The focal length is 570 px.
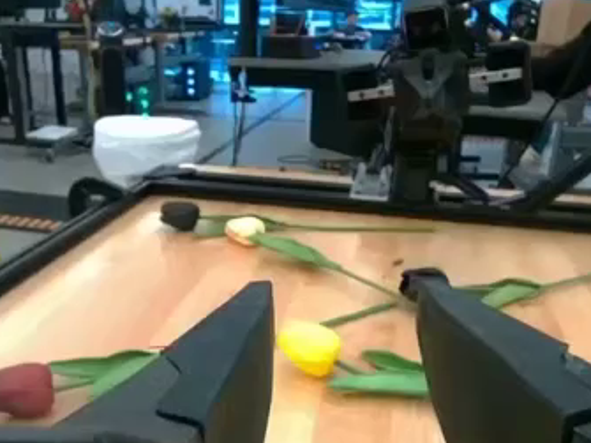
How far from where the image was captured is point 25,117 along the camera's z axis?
4.725 metres

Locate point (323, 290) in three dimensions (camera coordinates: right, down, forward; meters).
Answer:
(0.027, 0.066, 0.550)

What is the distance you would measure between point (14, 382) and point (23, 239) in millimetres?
2928

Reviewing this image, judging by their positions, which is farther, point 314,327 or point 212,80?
point 212,80

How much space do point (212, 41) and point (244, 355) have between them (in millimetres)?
6045

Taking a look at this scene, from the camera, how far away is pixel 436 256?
63.6cm

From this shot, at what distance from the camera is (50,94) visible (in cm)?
515.5

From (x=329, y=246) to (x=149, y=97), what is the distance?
510.5cm

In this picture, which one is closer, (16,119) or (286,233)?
(286,233)

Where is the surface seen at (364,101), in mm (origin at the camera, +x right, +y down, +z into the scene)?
(72, -126, 600)

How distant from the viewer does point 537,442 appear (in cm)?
6.5

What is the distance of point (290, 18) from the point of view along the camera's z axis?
55.99 inches

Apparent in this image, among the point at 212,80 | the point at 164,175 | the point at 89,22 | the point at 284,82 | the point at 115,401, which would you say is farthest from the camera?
the point at 212,80

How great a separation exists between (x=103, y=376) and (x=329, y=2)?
1.438 m

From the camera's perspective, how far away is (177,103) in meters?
5.673

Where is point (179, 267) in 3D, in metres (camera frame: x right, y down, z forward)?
(-0.120, 0.047, 0.587)

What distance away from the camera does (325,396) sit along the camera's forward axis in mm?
395

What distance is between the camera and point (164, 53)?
5.495 m

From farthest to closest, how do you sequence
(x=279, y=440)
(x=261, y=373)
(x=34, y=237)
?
(x=34, y=237), (x=279, y=440), (x=261, y=373)

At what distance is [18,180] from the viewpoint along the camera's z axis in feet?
12.906

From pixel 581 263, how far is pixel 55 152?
4668 millimetres

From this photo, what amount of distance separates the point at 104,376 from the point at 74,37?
15.551 ft

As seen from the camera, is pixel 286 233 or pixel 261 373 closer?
pixel 261 373
